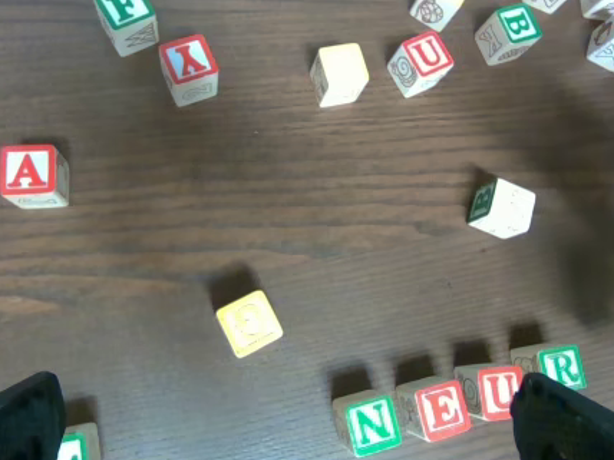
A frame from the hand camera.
Operator: Tell me the width of the yellow-faced cube at (250, 326) in the real world. Measure in centimeters. A rough figure will do. Answer in a sentence.
Robot: The width across the yellow-faced cube at (250, 326) works out to 3 centimetres.
Operator: How far does the green-lettered cube at (124, 5) lie from the point of view of this shot, in centimeters? A rough figure will do. Answer in a sentence.
Robot: Along the camera's viewing axis, the green-lettered cube at (124, 5) is 29 centimetres out.
Operator: What is the distance between the yellow-faced cube at (250, 326) and the green-lettered cube at (124, 5), measured point to point, in centimeters? A rough figure will do. Answer in a sentence.
Robot: A string stretched from the yellow-faced cube at (250, 326) to the green-lettered cube at (124, 5) would measure 22 centimetres.
